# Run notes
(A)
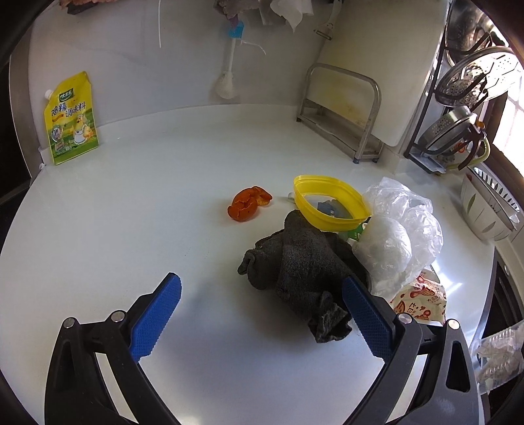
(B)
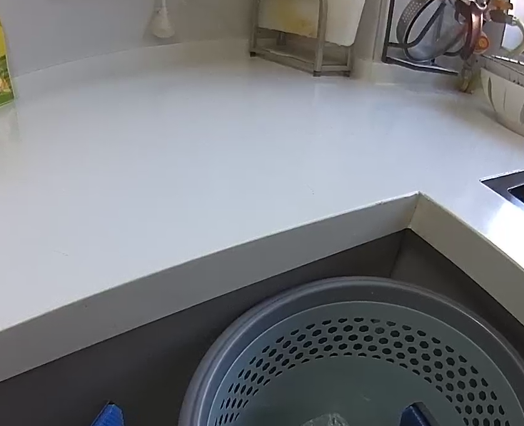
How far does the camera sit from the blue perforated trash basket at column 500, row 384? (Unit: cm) 24 centimetres
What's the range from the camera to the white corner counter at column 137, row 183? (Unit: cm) 28 centimetres
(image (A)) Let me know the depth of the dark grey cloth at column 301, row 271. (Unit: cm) 12 centimetres
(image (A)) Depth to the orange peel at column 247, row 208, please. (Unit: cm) 19 centimetres
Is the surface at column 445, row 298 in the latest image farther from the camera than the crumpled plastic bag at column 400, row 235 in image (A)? Yes
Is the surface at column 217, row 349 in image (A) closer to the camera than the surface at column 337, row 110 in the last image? Yes
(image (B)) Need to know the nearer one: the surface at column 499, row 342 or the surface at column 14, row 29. The surface at column 499, row 342
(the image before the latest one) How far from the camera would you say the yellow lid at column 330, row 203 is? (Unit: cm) 19 centimetres
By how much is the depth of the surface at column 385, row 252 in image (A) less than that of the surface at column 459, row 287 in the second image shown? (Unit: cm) 18 centimetres
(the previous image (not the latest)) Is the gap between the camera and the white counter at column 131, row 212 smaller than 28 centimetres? Yes
